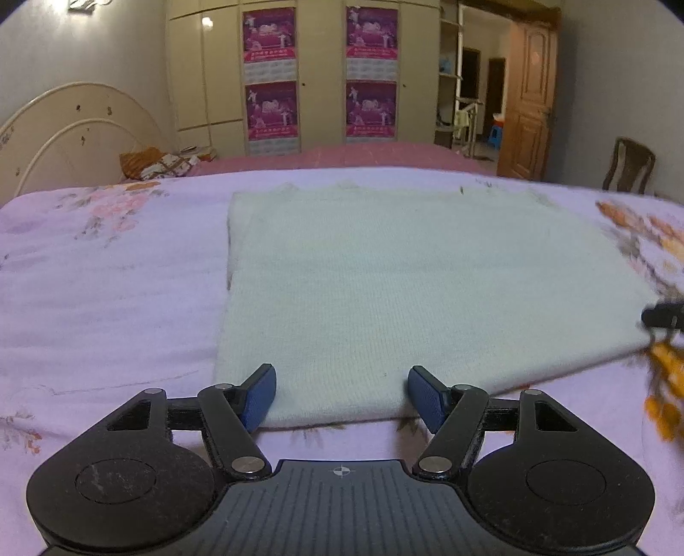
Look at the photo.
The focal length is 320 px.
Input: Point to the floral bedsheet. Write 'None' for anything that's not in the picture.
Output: (x=107, y=291)
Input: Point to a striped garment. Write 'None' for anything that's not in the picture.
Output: None
